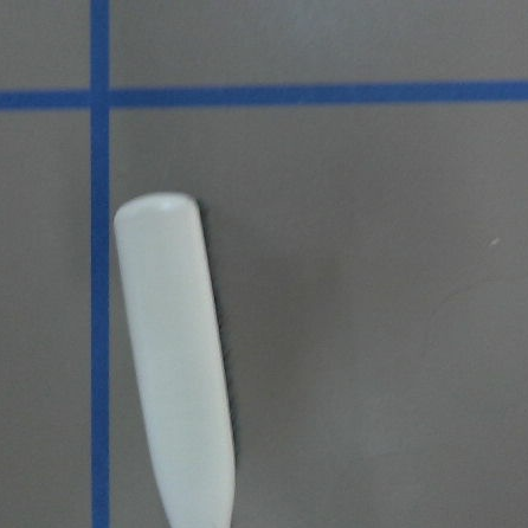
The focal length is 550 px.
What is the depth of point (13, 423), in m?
0.303
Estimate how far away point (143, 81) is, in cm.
28.5
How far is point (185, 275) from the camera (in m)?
0.272
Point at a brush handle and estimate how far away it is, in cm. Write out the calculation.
Pixel: (158, 227)
Edge pixels: (139, 388), (224, 376)
Apparent size = √((224 − 139)² + (388 − 376)²) = 86 px
Actual size ≈ 4.4 cm
Depth = focal length × actual size / apparent size = 550 × 4.4 / 86 = 28.1 cm
